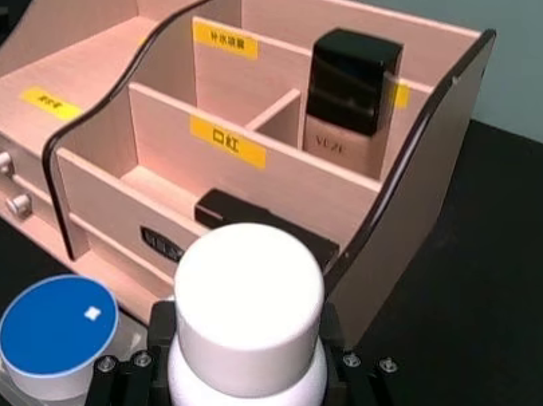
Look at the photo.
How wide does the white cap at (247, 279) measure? 0.031 m.
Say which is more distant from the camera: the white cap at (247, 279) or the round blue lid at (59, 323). The round blue lid.
